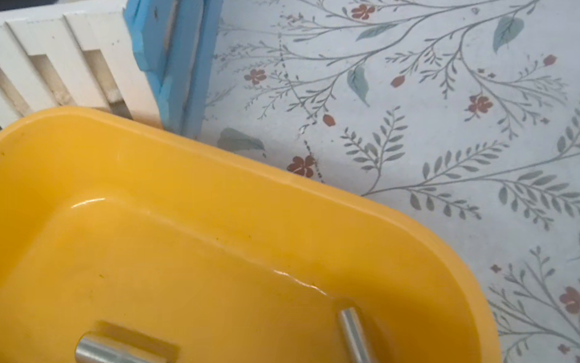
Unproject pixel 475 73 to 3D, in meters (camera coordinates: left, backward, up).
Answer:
(-0.109, -0.291, 0.059)

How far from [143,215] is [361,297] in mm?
131

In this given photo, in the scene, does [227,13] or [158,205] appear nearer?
[158,205]

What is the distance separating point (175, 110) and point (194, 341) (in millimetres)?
118

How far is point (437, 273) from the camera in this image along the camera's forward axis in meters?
0.157

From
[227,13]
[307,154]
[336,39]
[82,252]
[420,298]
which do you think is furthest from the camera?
[227,13]

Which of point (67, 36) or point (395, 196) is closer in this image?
point (67, 36)

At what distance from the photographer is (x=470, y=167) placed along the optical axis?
10.00 inches

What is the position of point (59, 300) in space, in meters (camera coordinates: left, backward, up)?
(0.132, -0.211, -0.063)

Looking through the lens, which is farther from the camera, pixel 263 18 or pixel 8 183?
pixel 263 18

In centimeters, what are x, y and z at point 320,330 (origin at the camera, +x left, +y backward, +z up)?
(-1.4, -20.1, -6.8)

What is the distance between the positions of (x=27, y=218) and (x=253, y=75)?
0.579 ft

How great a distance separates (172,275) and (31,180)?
9.7 cm

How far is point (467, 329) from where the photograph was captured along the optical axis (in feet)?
0.478

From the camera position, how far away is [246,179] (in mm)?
182

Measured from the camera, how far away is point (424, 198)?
0.244 meters

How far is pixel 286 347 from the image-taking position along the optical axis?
0.647ft

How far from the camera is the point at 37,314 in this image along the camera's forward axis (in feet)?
0.679

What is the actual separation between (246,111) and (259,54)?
0.051 m

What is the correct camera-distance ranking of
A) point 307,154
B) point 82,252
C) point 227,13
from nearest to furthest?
point 82,252 < point 307,154 < point 227,13

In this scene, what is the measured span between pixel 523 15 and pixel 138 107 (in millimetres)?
254

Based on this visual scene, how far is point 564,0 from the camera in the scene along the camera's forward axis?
32.1 cm

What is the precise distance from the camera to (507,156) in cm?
25.7
